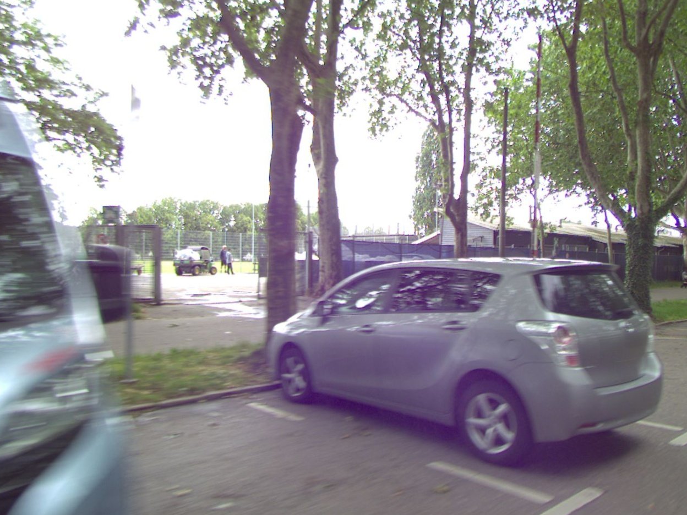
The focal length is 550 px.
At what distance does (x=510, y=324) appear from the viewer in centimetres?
423

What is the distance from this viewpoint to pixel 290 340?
6678mm

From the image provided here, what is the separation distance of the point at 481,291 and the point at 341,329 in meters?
1.63

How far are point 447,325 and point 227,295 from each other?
14.7 meters

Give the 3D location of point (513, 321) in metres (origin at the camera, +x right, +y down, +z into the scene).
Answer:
(1.30, 0.47, 4.20)

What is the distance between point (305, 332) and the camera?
20.7 ft

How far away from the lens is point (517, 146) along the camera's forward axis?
27.9 metres

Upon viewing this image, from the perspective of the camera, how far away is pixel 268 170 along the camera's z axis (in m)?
8.06

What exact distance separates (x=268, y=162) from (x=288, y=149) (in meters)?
0.33

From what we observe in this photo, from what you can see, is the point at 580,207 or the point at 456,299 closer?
the point at 456,299

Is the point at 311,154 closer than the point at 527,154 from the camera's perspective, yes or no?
Yes

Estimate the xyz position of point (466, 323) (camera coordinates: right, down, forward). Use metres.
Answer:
(1.00, 0.52, 4.48)

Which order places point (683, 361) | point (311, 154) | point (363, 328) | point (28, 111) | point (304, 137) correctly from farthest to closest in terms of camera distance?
point (311, 154) > point (683, 361) > point (304, 137) > point (363, 328) > point (28, 111)

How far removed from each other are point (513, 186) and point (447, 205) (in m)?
8.48

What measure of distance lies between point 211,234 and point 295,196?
32781mm

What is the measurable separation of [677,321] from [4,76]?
60.7ft

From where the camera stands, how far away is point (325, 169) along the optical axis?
58.5 feet

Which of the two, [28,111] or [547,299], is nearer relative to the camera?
[28,111]

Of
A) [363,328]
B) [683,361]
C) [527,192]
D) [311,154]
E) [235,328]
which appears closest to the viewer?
[363,328]

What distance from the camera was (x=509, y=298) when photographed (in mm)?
4274

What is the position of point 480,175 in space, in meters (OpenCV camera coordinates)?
(7.26, -4.19, 29.12)

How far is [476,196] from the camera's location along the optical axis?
96.9 ft

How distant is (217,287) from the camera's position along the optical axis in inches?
912
